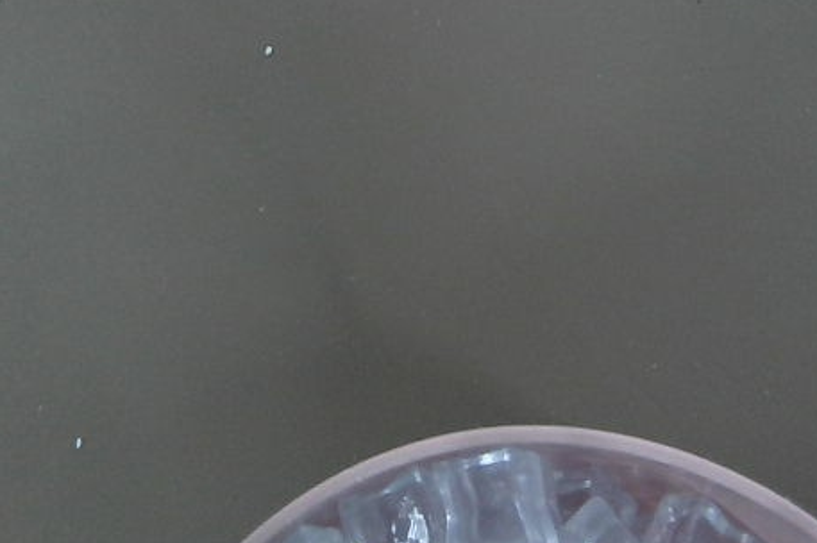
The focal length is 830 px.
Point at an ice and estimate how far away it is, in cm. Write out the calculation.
Pixel: (494, 490)
Edges: (449, 513), (545, 499)
Size in pixels = sqrt((545 - 449)^2 + (513 - 499)^2) = 97 px
Actual size ≈ 2.2 cm
Distance = focal length * actual size / size in pixels = 830 * 2.2 / 97 = 18.8 cm
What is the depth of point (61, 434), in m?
0.29
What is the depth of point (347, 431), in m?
0.28
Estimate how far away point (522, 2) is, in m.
0.30
